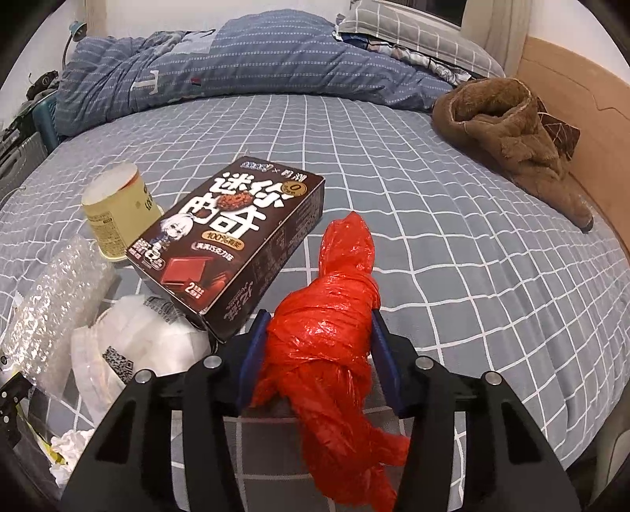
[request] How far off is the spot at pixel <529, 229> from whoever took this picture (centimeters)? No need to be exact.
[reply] 27
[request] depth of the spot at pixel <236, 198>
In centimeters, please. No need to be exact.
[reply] 17
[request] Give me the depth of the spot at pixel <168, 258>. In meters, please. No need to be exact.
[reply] 0.13
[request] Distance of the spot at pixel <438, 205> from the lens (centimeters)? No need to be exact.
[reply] 28
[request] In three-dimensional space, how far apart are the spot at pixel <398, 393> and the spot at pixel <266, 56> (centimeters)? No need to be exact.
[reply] 77
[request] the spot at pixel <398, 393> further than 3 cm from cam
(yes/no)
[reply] yes
